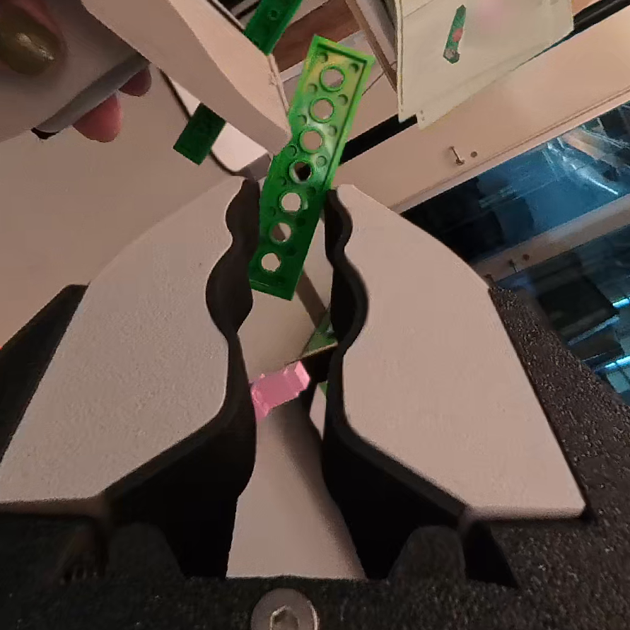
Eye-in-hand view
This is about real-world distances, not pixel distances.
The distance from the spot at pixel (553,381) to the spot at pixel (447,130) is 3915mm.
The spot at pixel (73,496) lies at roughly 66mm from the camera.
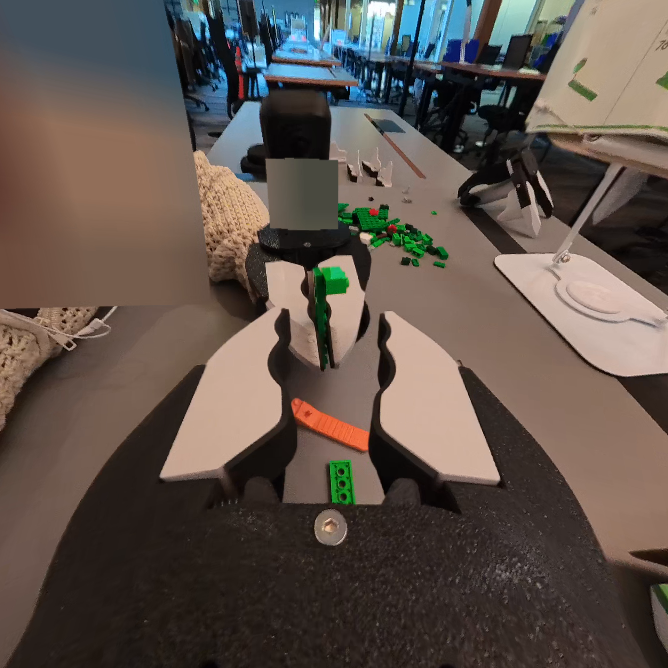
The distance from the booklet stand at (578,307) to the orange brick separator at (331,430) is 346mm.
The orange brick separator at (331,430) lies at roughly 222mm from the camera.
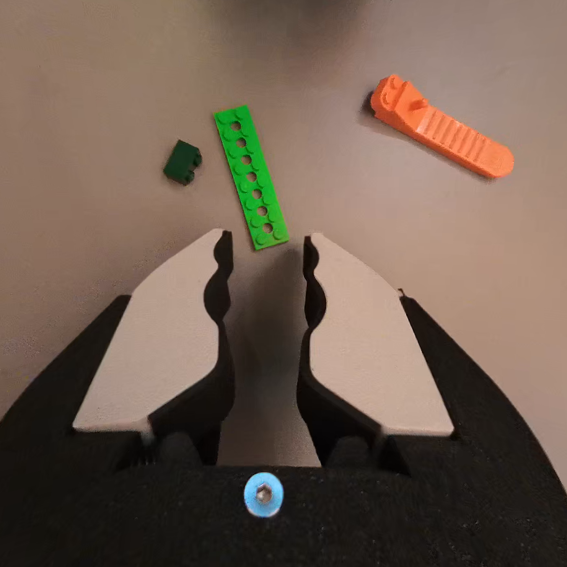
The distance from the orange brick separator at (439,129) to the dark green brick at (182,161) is 117mm.
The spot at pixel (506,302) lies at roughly 166mm from the camera.
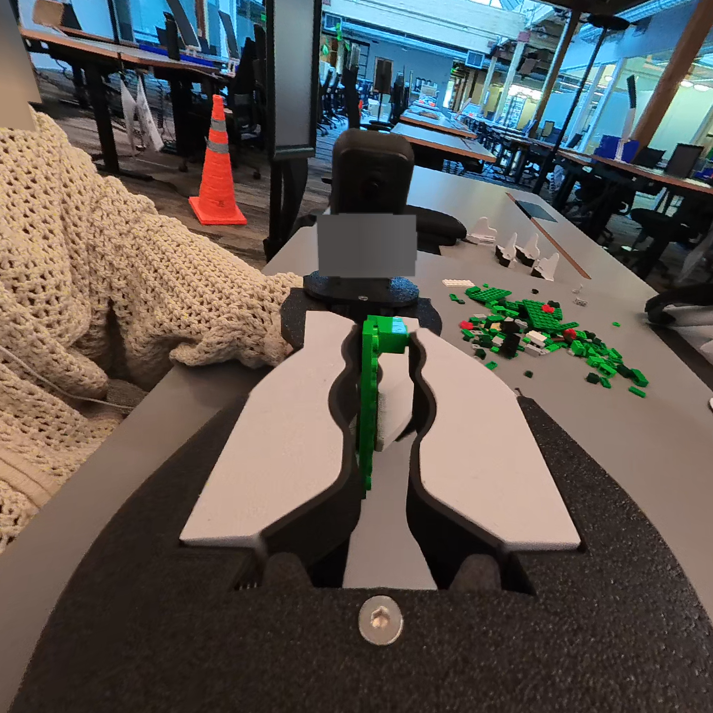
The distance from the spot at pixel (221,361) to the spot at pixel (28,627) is 190mm.
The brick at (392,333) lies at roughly 125mm from the camera.
